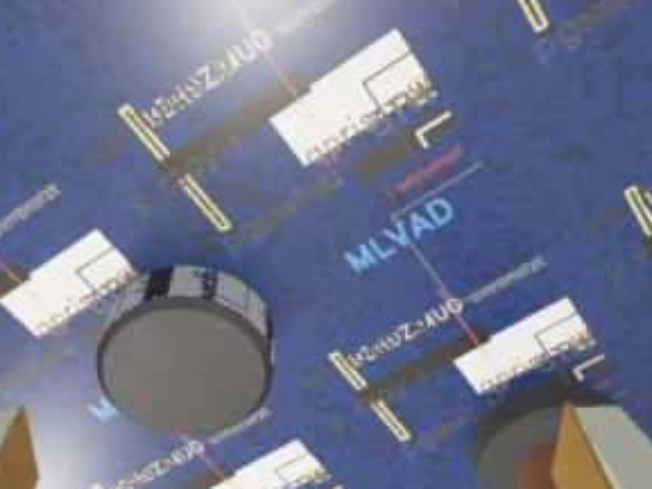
Which one is less deep in the scene, the can at (x=186, y=352) or pixel (x=320, y=467)?
the can at (x=186, y=352)

Pixel (x=320, y=467) is how far from the can at (x=186, y=352)?
13.5 cm

I need to know which of pixel (x=57, y=80) and pixel (x=460, y=229) is farther from the camera.
pixel (x=460, y=229)

how far behind pixel (x=487, y=152), depth-wise, is pixel (x=105, y=451)?
8.2 cm

Has pixel (x=478, y=189) got more than 70 cm of space between it and the camera? True or false?
false

How far is it from pixel (x=105, y=451) over to pixel (x=646, y=109)?
33.4 cm

How far away does pixel (x=646, y=109) sit from the point where this was shot?
33.7 cm

Distance between pixel (x=478, y=189) and pixel (x=460, y=229) please
2.3 cm

